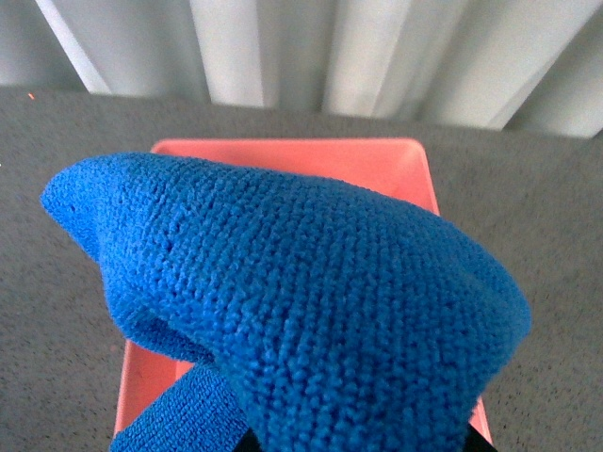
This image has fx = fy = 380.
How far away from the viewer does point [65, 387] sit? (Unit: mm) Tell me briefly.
The estimated depth of point [65, 387] from the camera is 345 mm.

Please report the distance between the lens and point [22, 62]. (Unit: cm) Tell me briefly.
Point [22, 62] is at a depth of 45.4 cm.

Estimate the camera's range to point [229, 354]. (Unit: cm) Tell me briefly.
Point [229, 354] is at a depth of 6.4 cm.

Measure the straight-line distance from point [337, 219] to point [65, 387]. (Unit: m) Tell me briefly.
A string stretched from point [337, 219] to point [65, 387] would measure 0.380 m.

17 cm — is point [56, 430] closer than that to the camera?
no

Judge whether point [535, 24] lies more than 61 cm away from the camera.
no

